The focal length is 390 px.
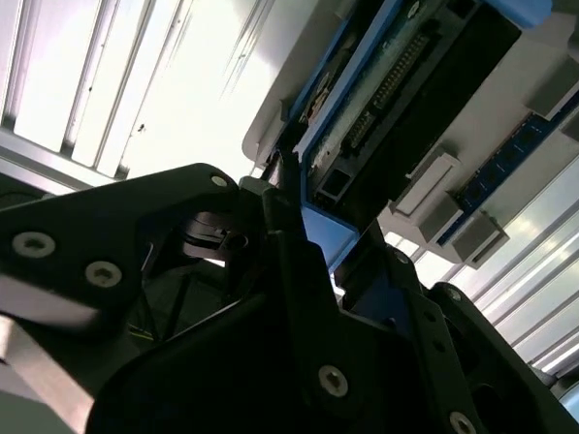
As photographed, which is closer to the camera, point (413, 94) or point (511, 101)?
point (413, 94)

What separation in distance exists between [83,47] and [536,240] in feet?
1.20

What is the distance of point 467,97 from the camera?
9.7cm

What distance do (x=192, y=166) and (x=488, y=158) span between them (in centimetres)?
23.2

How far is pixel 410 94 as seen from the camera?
0.10m

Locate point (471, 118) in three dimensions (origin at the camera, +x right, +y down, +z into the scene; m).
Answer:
(0.121, -0.065, 0.252)

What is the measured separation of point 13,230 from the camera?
6.4 centimetres

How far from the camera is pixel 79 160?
0.906ft

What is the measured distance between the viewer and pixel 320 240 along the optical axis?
0.12m

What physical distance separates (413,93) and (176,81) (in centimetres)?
19.0

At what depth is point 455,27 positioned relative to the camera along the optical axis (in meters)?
0.09

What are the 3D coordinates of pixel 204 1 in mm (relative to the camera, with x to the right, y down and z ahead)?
(-50, -127, 224)

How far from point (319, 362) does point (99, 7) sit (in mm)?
247

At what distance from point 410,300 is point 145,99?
0.23 metres

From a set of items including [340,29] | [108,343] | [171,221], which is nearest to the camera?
[108,343]

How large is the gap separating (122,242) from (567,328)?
437 millimetres

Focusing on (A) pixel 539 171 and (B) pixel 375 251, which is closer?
(B) pixel 375 251

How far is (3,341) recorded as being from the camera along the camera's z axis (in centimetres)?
6.2

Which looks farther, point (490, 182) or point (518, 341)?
point (518, 341)

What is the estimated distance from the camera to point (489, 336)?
0.340 ft

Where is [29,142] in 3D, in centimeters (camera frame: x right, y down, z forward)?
(-18.1, -5.2, 26.7)

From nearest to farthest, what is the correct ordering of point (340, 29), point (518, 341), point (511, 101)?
point (340, 29)
point (511, 101)
point (518, 341)

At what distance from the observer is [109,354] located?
0.06m
